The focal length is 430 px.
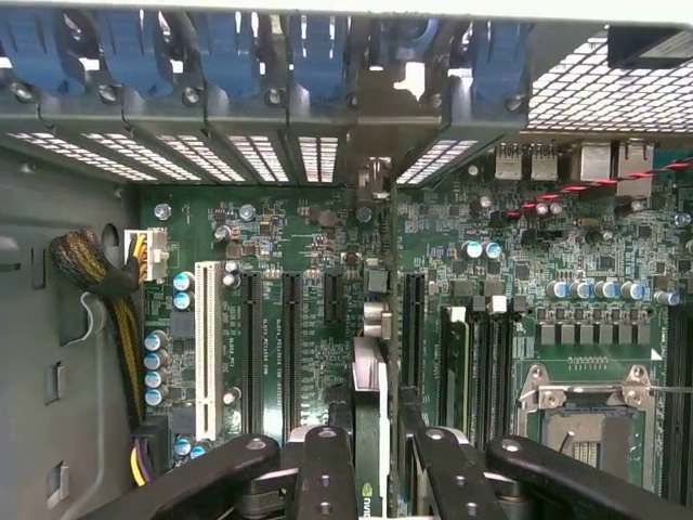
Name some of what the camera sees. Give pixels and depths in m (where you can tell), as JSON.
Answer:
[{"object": "green motherboard", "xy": [313, 221], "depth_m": 0.215}, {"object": "CPU socket", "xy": [590, 416], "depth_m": 0.223}, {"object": "gpu", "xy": [369, 395]}]

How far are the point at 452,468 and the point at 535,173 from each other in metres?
0.161

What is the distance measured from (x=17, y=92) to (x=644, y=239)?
0.269 m

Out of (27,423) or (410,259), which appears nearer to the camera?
(27,423)

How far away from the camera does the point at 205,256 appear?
213 millimetres

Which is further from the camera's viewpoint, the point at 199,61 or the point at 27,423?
the point at 27,423

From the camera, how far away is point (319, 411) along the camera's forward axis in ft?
0.715

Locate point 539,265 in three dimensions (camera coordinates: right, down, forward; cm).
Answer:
(10.1, 0.0, 22.1)

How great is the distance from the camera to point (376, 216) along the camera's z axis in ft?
0.712

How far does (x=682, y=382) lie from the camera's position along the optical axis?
0.224 meters

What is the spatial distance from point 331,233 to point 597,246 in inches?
5.50

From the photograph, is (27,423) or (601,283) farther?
(601,283)

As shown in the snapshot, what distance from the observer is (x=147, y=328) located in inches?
8.36

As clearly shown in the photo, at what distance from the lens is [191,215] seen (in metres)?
0.212

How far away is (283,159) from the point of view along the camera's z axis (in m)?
0.152

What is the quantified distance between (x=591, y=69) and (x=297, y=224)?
0.138 meters

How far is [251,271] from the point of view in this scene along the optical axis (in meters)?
0.212

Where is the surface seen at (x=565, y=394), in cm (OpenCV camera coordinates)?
(11.6, 6.8, 22.3)
